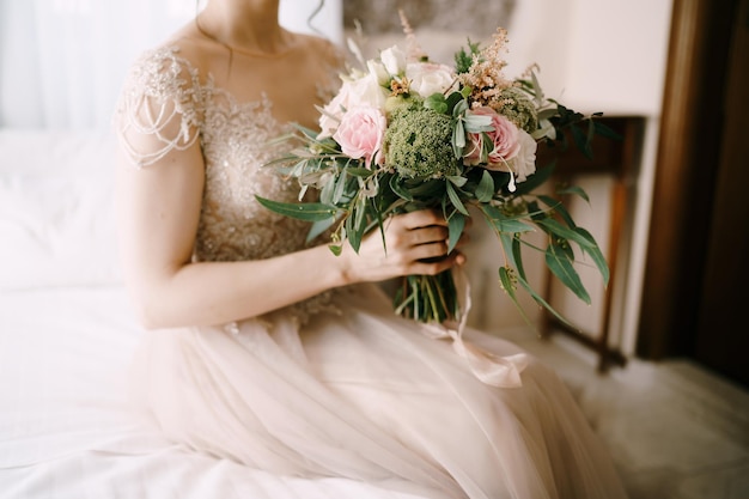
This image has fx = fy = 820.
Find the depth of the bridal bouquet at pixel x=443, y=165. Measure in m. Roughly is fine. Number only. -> 0.87
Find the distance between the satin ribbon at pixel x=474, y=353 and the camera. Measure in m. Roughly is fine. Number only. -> 1.00
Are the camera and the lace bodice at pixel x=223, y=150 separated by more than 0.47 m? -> Yes
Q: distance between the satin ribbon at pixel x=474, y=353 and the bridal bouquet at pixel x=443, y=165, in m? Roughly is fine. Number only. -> 0.26
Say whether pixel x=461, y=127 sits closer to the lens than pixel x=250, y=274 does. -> Yes
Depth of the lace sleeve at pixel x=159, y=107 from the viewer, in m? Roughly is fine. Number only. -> 0.97
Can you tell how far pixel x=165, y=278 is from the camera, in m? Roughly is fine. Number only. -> 0.99
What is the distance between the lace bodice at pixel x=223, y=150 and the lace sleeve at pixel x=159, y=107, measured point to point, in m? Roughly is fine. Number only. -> 0.10
